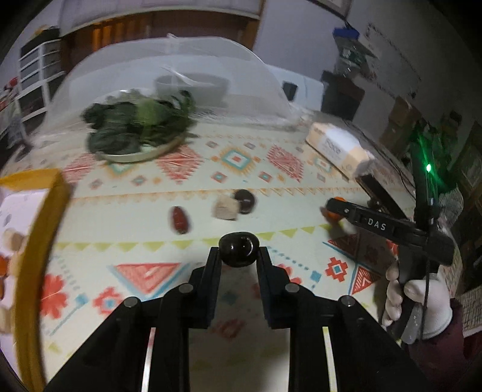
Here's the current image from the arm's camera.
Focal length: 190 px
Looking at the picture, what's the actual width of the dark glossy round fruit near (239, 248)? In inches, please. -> about 1.0 inches
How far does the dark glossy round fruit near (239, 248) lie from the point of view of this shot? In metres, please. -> about 0.111 metres
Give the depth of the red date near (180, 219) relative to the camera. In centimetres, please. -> about 18.0 centimetres
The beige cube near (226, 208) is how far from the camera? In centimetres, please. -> about 18.8 centimetres
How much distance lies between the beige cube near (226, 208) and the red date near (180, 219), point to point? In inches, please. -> about 1.9 inches
